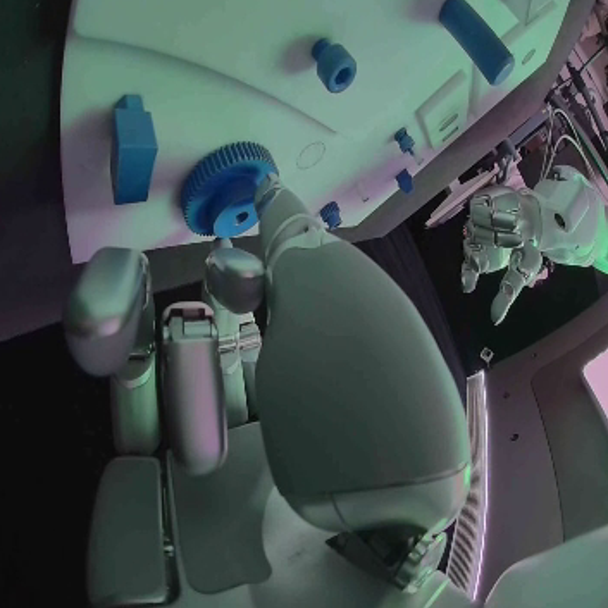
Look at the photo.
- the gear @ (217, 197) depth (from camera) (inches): 5
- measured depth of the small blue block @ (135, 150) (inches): 2
